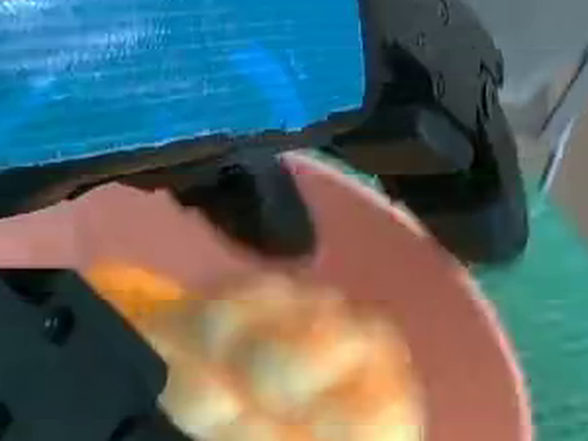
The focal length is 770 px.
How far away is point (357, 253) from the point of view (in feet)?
0.892

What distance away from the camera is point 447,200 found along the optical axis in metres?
0.156

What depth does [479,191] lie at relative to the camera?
15.2cm

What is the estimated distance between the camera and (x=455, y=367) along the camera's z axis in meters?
0.244

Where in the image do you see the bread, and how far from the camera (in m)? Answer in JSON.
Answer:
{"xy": [304, 424], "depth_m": 0.183}

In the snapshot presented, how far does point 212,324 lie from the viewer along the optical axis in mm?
198

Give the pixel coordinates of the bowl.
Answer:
[506, 416]

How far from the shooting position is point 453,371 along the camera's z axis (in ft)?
0.801

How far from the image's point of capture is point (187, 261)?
11.16 inches

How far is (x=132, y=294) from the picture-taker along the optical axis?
225mm
